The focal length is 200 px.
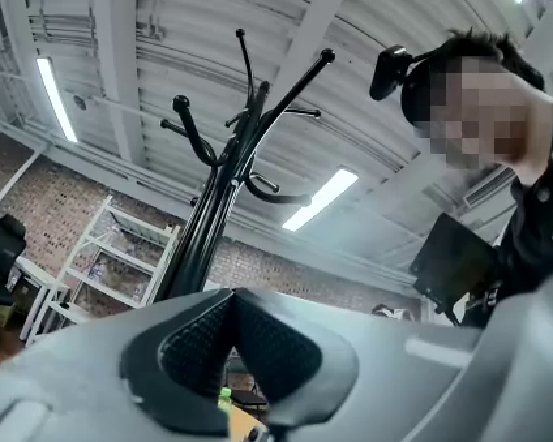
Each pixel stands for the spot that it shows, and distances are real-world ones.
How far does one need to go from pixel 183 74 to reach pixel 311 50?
4.174 feet

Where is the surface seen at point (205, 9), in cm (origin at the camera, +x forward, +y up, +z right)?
(95.4, 168.0, -46.6)

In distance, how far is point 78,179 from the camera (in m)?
2.15

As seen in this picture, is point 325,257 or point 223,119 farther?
point 325,257

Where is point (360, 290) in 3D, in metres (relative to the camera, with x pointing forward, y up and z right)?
(3.852, -1.364, 1.669)

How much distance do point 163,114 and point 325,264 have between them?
3.48 m

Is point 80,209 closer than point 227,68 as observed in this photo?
No

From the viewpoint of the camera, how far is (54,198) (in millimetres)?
1842

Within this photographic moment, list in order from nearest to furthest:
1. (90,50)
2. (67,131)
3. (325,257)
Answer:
(90,50), (67,131), (325,257)

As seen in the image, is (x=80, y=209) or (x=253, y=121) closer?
(x=253, y=121)

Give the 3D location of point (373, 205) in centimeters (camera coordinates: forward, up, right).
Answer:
(251.2, 17.5, 125.6)

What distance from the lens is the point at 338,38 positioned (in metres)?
1.15

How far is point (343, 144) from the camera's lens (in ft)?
6.62

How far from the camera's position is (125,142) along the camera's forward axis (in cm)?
188.7

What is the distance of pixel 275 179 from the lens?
8.705ft

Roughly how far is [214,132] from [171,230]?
1295 mm

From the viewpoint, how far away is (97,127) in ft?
6.46

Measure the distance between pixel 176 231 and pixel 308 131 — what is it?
1875mm

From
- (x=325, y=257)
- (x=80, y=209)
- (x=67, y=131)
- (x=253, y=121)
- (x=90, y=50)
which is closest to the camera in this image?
(x=253, y=121)

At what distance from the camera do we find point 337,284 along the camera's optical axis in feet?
11.93

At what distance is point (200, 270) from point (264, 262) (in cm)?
302.0

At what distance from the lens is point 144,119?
1.96 metres

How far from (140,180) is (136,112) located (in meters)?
1.37
